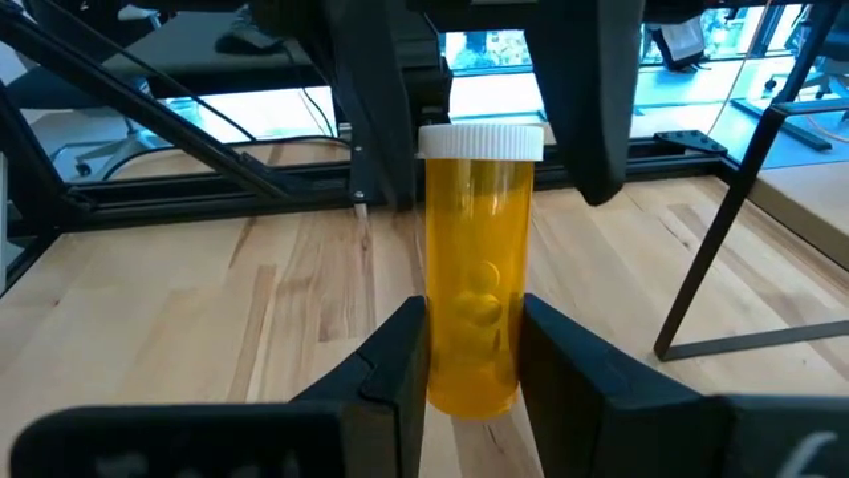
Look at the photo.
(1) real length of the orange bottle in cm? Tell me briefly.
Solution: About 6.3 cm.
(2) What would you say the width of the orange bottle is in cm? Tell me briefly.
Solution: 2.2 cm wide.
